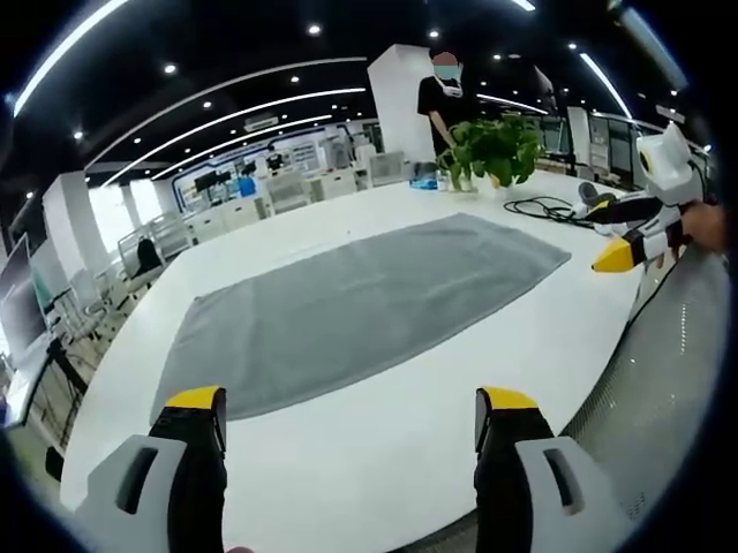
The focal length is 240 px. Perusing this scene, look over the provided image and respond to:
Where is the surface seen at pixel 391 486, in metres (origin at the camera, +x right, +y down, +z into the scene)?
(0.022, 0.152, 0.132)

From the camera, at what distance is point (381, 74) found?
2918 mm

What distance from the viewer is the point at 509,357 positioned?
21.1cm

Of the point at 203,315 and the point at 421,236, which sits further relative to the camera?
the point at 421,236

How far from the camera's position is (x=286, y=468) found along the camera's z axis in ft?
0.504

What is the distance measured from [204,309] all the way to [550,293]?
0.609 meters

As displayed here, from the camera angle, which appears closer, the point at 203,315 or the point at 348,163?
the point at 203,315

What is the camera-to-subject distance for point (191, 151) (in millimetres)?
4778

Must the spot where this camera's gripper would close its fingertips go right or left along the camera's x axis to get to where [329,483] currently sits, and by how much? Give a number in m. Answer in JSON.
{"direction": "left", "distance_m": 0.023}

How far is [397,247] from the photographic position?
0.500 m

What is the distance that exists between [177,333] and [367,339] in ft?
1.192

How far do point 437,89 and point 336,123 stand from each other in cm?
504.8

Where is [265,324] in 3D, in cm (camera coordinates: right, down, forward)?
(-14.3, 6.4, 34.2)

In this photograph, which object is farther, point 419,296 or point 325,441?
point 419,296

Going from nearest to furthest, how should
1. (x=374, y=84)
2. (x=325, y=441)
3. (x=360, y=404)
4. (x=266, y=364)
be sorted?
(x=325, y=441) → (x=360, y=404) → (x=266, y=364) → (x=374, y=84)

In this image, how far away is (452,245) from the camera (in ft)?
1.500

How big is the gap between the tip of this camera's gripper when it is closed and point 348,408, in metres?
0.105

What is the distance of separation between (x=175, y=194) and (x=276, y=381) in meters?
7.443

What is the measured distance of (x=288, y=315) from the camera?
0.355 metres

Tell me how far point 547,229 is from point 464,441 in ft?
1.764

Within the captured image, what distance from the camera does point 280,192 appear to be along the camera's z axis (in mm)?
2714

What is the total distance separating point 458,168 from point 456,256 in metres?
0.498

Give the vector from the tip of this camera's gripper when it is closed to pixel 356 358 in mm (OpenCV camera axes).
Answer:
(-3, 34, 133)

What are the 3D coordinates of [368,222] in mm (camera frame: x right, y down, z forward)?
(19, -167, 689)

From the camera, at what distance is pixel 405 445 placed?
0.163 metres

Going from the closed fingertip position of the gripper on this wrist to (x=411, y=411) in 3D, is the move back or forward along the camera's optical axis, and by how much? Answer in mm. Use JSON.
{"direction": "forward", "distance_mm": 66}

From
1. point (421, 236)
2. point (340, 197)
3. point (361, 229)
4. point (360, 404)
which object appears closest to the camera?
point (360, 404)
